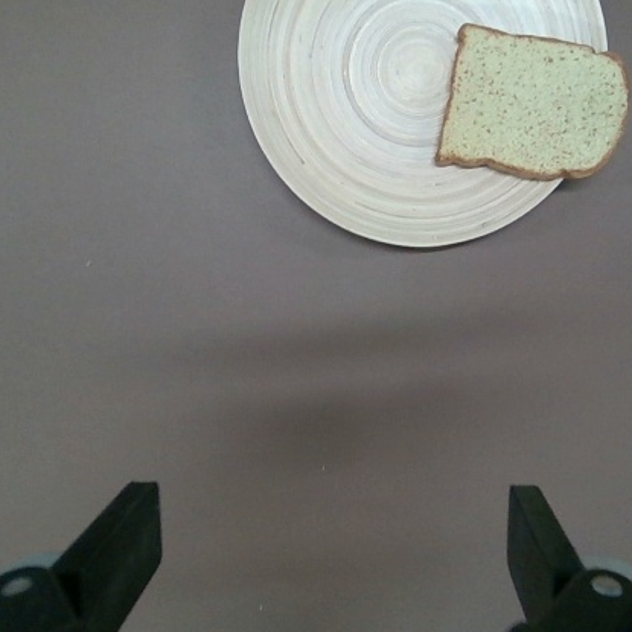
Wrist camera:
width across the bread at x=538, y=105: 13.9 centimeters
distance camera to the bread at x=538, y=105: 47.8 centimeters
